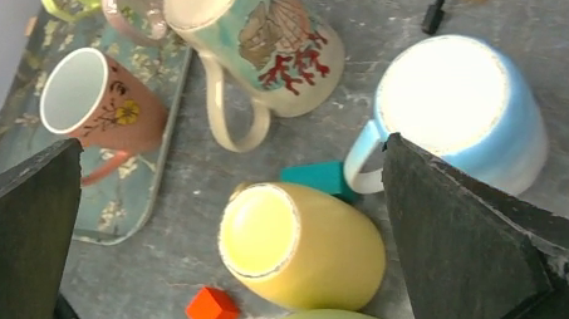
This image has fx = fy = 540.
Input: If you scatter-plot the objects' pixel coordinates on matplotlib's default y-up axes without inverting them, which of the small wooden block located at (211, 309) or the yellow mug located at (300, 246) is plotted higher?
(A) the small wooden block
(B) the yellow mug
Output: (A) the small wooden block
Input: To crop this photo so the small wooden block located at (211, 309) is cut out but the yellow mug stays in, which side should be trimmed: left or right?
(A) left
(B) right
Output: (A) left
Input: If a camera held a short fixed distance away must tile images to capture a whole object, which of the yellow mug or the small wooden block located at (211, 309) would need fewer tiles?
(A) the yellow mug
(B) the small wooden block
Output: (B) the small wooden block
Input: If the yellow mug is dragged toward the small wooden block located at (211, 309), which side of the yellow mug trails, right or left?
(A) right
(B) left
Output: (A) right
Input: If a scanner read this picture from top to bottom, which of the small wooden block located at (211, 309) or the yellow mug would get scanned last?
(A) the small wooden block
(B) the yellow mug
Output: (A) the small wooden block
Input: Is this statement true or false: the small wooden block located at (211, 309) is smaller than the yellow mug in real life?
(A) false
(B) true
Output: (B) true
